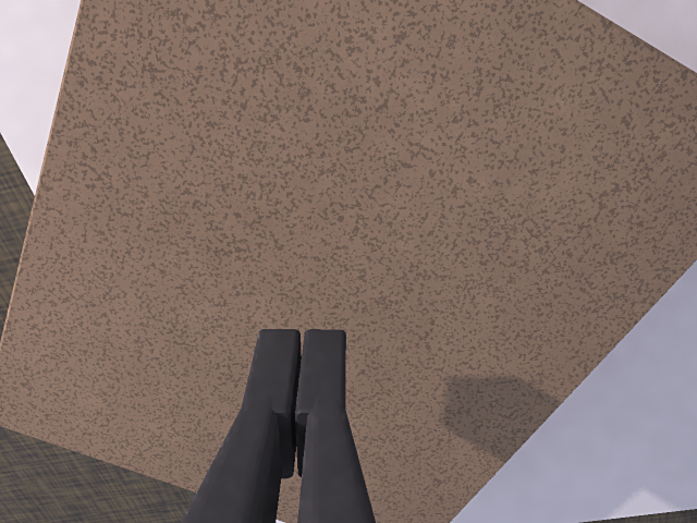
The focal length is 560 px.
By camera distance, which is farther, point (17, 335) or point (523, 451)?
point (523, 451)

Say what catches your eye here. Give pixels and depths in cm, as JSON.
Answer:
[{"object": "box", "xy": [352, 214], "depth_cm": 14.0}]

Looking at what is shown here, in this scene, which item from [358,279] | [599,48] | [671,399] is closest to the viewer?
[599,48]

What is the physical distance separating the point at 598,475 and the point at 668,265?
0.408 feet

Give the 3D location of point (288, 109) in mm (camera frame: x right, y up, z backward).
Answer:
(-14, 35, -128)

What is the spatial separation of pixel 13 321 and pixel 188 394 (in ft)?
0.177

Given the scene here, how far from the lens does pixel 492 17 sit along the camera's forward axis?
0.117m

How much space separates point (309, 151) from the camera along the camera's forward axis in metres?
0.133

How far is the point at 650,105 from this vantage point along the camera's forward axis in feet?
0.410

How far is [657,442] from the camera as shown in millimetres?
220

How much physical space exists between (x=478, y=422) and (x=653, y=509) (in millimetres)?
126

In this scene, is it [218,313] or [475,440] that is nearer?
[218,313]

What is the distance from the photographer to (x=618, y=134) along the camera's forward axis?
12.8cm

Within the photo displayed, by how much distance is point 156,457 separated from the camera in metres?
0.186

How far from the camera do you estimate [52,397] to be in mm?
174

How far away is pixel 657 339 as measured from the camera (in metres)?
0.196

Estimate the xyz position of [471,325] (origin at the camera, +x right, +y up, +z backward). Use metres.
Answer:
(0.034, -0.018, -0.156)

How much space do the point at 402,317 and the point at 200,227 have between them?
6.0 cm
